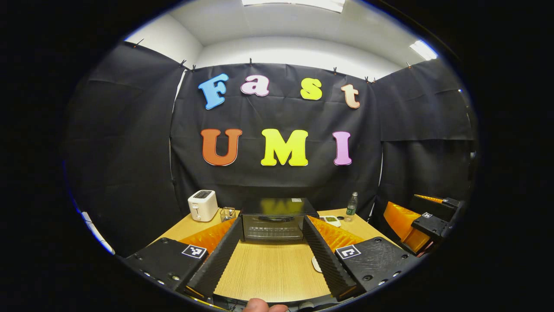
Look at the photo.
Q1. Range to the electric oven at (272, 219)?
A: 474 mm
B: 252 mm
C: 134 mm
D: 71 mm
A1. A: 474 mm

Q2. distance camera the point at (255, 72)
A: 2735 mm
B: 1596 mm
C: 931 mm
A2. C: 931 mm

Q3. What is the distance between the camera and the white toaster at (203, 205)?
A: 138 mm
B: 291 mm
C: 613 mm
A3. C: 613 mm

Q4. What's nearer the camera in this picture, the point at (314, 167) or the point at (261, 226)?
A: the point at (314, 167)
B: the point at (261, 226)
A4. B: the point at (261, 226)

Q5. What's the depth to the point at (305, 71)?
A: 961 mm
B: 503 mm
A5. A: 961 mm

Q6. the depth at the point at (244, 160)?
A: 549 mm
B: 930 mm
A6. B: 930 mm

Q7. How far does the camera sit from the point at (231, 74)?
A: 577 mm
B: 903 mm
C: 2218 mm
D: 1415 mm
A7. B: 903 mm

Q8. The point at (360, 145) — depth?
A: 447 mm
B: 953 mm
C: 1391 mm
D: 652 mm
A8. B: 953 mm

